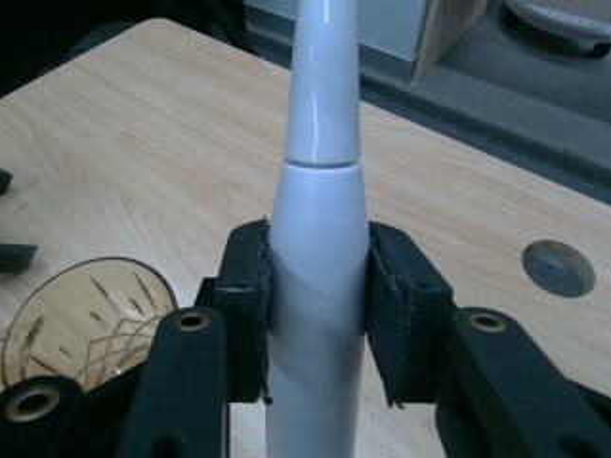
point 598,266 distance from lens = 31.7 cm
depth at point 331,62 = 8.2 cm
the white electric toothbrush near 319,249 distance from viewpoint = 8.8 cm
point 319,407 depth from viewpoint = 10.0 cm
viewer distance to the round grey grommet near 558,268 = 31.9 cm
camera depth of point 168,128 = 40.4 cm
